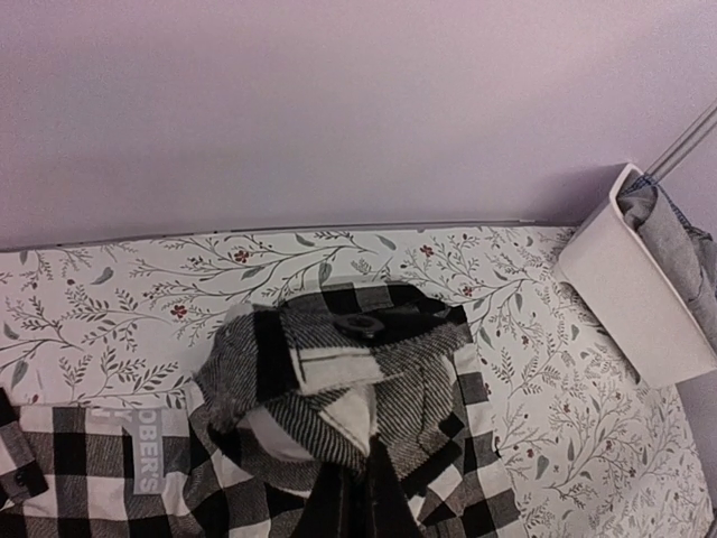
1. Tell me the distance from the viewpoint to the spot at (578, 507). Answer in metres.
0.360
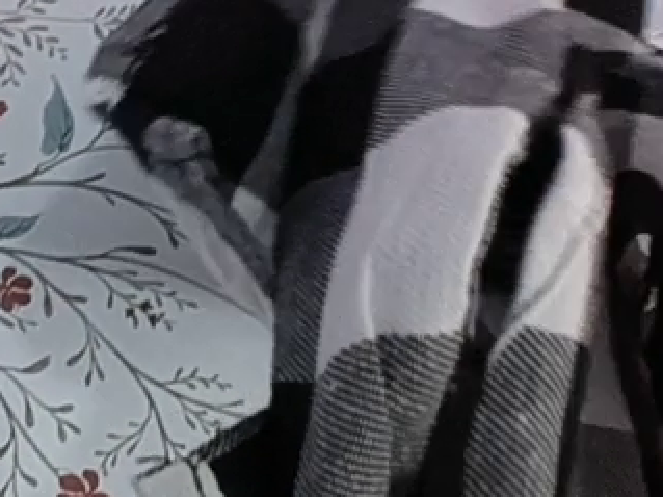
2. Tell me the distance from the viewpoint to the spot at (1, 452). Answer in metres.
0.212
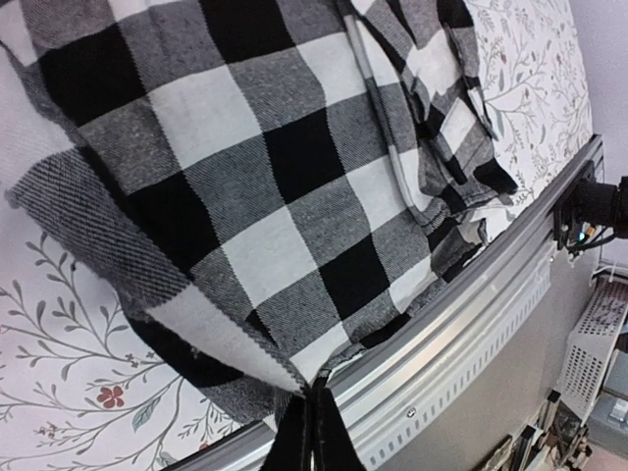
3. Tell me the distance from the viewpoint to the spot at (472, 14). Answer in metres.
0.223
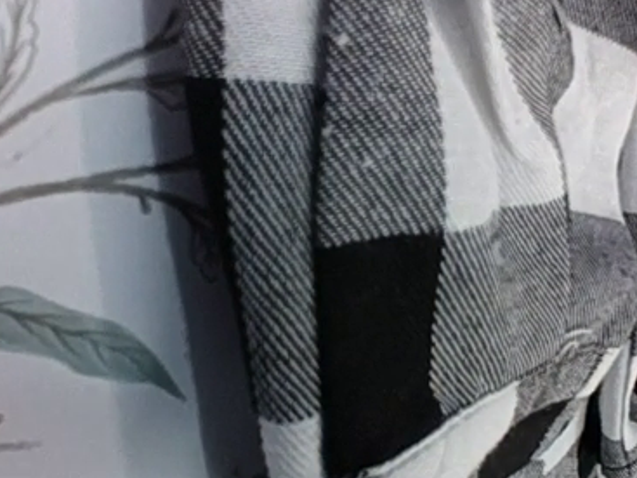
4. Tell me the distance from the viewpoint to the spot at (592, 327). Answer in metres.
0.113
